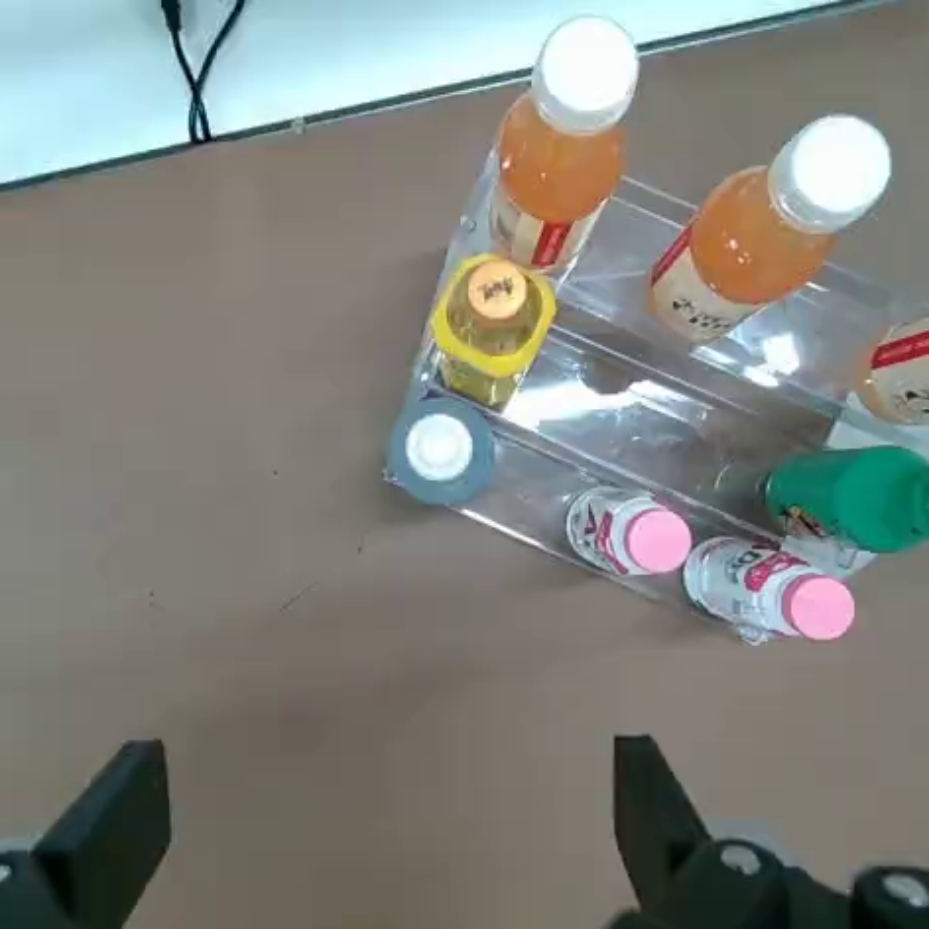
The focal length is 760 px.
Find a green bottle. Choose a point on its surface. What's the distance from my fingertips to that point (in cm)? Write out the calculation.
Where the fingertips would meet: pixel (397, 742), depth ~ 15.6 cm
Green bottle: pixel (876, 496), depth ~ 43.7 cm
Forward = object depth - fingertip depth = 43.7 - 15.6 = 28.1 cm
Right of the fingertips ~ 26.1 cm
Down from the fingertips ~ -4.2 cm
Total distance = sqrt(forward**2 + right**2 + down**2) = sqrt(28.1**2 + 26.1**2 + (-4.2)**2) = 38.6 cm
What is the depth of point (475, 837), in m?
0.670
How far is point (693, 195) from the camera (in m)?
0.668
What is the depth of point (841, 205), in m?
0.287
